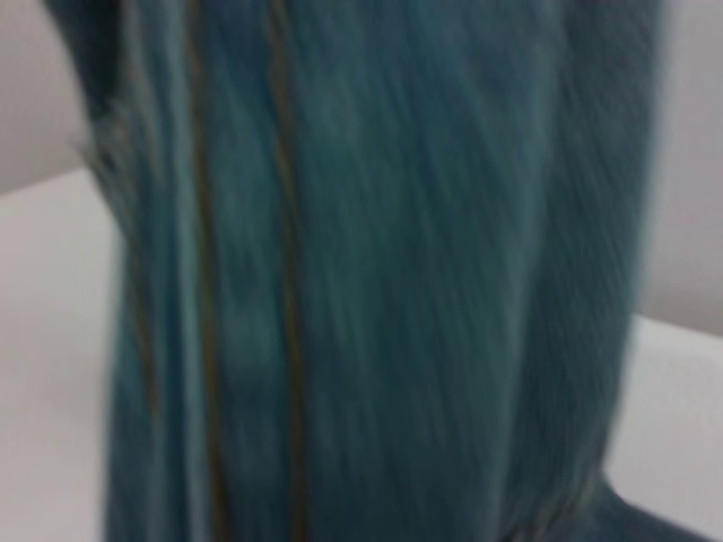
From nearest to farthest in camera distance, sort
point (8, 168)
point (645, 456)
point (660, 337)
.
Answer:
point (645, 456), point (660, 337), point (8, 168)

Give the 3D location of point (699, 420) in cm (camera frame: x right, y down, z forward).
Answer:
(13.3, 6.0, 27.8)

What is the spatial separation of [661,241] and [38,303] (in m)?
0.35

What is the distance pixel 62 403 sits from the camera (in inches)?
12.55

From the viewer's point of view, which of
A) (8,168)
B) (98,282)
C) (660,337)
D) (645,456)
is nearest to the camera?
(645,456)

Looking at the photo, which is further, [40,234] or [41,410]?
[40,234]

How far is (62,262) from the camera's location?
46.2 centimetres

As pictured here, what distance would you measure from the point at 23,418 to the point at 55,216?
0.27 metres

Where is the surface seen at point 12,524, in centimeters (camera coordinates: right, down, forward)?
(-13.1, 9.3, 25.3)

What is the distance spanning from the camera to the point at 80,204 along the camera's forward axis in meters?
0.56

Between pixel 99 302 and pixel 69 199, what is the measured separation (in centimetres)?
21.0

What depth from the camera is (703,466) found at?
0.836ft

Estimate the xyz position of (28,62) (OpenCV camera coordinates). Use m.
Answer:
(-0.305, -0.188, 0.618)

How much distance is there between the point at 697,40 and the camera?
290mm

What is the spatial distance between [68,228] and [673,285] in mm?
417

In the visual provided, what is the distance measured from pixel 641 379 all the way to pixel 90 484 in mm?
234

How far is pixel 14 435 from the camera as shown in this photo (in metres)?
0.30

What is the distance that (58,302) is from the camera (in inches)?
16.15

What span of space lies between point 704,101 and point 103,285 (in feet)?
1.13

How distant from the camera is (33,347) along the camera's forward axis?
14.42 inches

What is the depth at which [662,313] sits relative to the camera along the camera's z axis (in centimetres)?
35.6

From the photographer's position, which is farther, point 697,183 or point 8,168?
point 8,168

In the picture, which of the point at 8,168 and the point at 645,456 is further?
the point at 8,168
